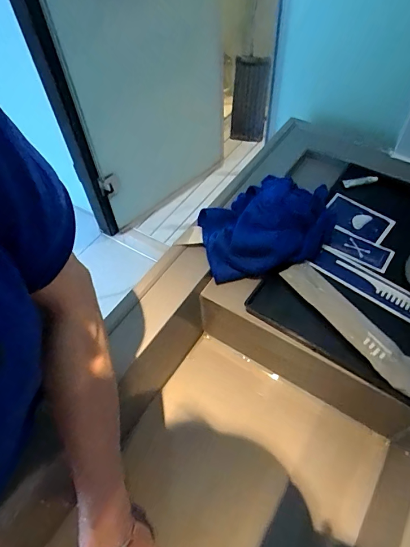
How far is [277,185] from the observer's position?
56.7 cm

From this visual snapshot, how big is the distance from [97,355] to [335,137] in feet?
2.14

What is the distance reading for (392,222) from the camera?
1.907 ft

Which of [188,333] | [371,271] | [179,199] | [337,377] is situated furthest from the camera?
[179,199]

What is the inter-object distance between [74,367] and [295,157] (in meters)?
0.56

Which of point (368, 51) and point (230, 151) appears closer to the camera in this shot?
point (368, 51)

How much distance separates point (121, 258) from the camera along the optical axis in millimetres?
1548

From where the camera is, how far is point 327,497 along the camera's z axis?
48.7 cm

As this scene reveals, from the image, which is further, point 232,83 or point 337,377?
point 232,83

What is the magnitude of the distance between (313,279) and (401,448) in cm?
24.8

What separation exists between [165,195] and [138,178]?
0.507 ft

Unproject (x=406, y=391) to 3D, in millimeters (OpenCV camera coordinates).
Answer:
(233, 137, 437)

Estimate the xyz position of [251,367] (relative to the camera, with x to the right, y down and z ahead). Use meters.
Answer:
(0.074, 0.150, 0.603)

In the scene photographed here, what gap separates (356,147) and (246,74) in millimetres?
1332

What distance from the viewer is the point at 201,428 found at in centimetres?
55.8

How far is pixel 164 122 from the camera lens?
5.605 feet

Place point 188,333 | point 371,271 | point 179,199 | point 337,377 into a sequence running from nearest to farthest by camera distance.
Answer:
point 337,377
point 371,271
point 188,333
point 179,199

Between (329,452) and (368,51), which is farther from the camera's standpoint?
(368,51)

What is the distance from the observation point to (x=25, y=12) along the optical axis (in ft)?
3.08

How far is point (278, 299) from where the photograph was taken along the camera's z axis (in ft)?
1.73

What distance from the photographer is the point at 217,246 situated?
1.750 feet

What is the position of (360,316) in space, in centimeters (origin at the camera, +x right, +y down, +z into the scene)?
(20.3, 5.6, 49.5)
